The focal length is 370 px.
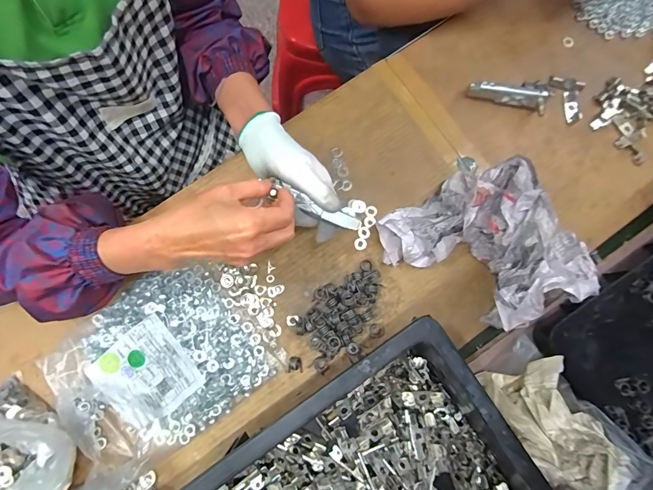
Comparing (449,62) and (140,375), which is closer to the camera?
(140,375)

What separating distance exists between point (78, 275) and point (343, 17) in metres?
0.562

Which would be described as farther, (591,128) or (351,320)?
(591,128)

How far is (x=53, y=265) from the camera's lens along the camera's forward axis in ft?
1.049

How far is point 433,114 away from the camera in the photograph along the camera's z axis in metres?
0.491

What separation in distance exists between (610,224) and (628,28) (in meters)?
0.278

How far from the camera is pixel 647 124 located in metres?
0.490

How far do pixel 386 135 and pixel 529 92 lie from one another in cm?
19.0

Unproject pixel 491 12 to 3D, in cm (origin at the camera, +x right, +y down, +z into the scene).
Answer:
(22.9, -32.4, 51.4)

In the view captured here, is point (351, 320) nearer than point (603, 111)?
Yes

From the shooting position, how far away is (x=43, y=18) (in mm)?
310

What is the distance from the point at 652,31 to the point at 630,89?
95 mm

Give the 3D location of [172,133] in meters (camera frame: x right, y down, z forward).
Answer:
(-0.207, -0.149, 0.498)

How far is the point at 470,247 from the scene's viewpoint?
1.500 feet

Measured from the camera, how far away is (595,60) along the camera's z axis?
1.662 ft

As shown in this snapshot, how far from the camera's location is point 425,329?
34.7 centimetres

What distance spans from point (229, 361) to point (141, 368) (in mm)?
95

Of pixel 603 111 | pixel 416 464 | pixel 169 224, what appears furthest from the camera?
pixel 603 111

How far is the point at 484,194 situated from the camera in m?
0.418

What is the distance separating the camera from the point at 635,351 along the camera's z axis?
0.435m

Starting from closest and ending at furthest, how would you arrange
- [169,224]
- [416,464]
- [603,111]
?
[169,224] → [416,464] → [603,111]

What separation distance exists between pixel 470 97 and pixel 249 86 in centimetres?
28.6

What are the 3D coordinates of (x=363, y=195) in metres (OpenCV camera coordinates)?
(0.047, -0.063, 0.474)
